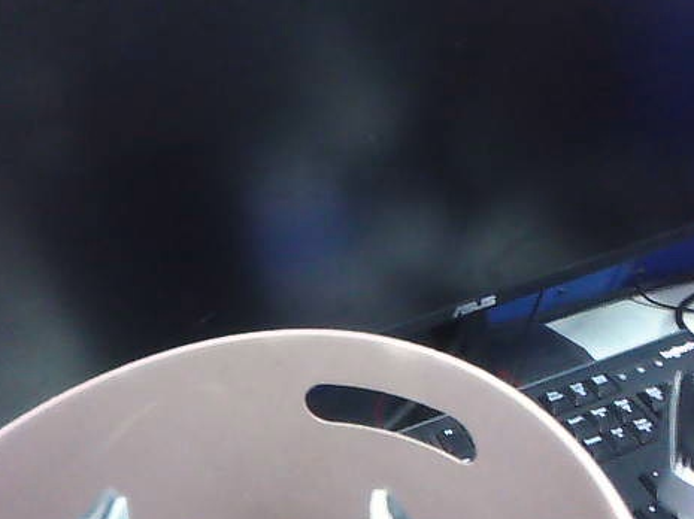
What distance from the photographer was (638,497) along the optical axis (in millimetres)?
443

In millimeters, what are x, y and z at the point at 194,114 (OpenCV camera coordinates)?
(-76, -73, 331)

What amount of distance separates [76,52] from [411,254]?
0.217 meters

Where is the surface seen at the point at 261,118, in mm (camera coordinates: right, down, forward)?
(-44, -73, 344)

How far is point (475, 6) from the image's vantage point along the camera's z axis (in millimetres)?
358

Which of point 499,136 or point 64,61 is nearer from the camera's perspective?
point 64,61

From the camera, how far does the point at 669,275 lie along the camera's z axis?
692mm

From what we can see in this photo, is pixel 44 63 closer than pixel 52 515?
No

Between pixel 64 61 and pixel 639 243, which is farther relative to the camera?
pixel 639 243

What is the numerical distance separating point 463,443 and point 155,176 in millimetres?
288

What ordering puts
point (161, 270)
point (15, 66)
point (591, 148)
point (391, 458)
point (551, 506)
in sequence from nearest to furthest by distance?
point (551, 506) < point (391, 458) < point (15, 66) < point (161, 270) < point (591, 148)

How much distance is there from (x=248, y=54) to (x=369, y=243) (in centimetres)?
13.2

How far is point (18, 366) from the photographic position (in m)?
0.357

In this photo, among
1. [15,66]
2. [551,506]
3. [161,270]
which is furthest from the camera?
[161,270]

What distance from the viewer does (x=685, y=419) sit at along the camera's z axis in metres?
0.294

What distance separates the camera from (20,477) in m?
0.231

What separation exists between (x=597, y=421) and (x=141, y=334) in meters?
0.320

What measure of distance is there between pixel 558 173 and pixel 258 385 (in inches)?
10.19

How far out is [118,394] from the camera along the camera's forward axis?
247mm

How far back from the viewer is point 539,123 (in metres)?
0.404

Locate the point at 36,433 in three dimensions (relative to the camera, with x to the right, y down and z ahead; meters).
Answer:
(-0.107, 0.060, 0.233)

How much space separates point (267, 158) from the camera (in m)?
0.354

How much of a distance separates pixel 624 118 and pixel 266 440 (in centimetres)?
30.3
